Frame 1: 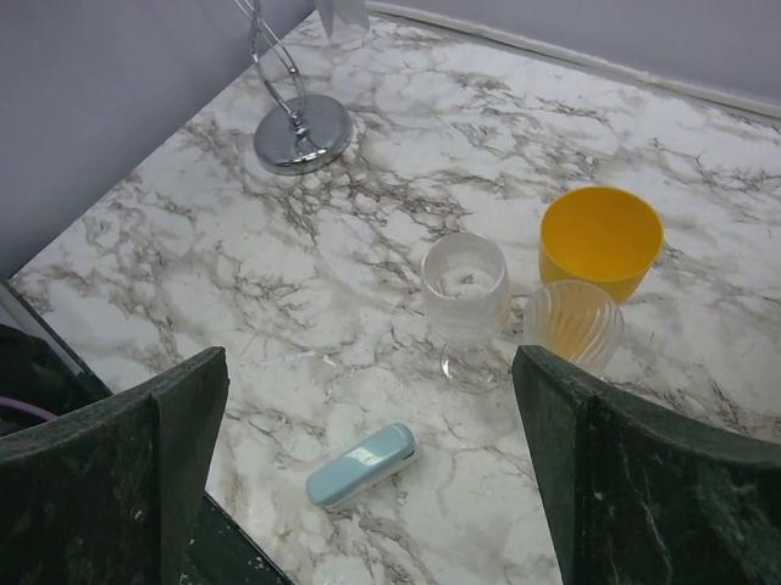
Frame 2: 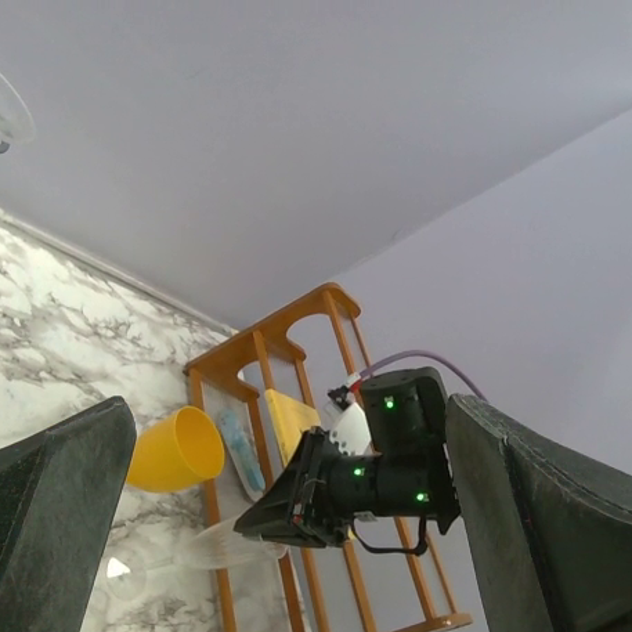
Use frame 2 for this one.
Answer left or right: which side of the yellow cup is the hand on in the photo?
right
